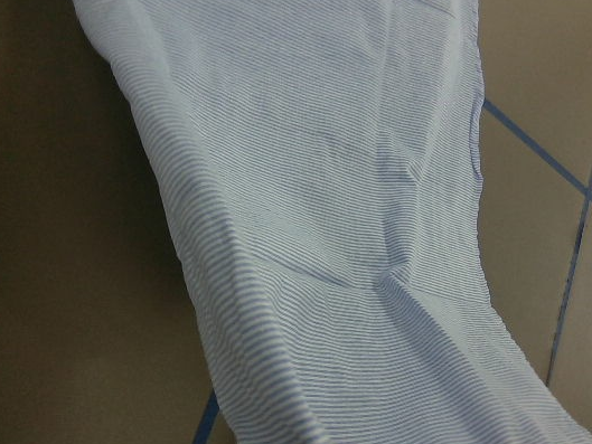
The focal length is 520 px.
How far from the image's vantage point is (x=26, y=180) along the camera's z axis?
28.1cm

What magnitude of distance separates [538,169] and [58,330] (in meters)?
0.499

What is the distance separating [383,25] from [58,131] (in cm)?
26.5

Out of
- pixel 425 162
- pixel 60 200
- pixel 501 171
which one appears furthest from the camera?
pixel 501 171

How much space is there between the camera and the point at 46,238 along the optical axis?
287 mm

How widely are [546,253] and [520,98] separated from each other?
172 millimetres

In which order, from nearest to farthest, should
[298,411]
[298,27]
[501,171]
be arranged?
[298,411], [298,27], [501,171]

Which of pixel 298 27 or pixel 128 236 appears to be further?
pixel 298 27

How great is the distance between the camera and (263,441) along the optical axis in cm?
16.6

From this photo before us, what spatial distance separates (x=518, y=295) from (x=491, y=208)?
4.05 inches

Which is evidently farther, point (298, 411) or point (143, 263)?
point (143, 263)

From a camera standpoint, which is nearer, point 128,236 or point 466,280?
point 128,236

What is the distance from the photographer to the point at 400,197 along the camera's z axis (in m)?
0.422

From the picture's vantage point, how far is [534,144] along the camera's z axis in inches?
22.18

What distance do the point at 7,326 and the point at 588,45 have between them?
2.210 feet

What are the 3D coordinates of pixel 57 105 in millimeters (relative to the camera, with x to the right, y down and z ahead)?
(-133, -65, 288)

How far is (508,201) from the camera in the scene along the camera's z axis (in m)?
0.537

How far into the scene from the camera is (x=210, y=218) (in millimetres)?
193

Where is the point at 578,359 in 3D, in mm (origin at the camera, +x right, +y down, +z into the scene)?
(333, 163, 622)

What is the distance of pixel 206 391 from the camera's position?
1.130 feet

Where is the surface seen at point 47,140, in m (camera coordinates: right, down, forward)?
(-0.138, -0.045, 0.286)

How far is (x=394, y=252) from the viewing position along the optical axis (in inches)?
15.89

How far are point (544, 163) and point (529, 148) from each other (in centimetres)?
3.2
